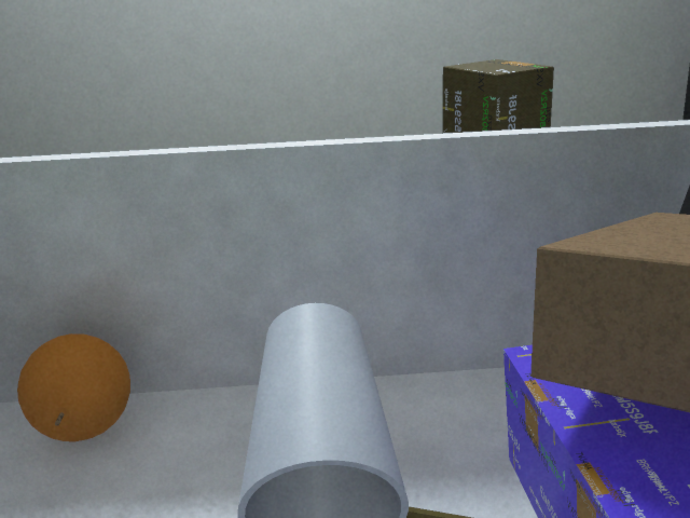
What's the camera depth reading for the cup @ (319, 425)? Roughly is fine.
approximately 31 centimeters
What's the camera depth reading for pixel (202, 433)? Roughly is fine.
approximately 49 centimeters
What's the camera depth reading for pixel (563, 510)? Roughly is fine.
approximately 31 centimeters
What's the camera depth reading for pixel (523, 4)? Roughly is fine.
approximately 261 centimeters
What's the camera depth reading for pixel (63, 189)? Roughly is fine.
approximately 48 centimeters
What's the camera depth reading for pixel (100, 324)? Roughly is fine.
approximately 51 centimeters
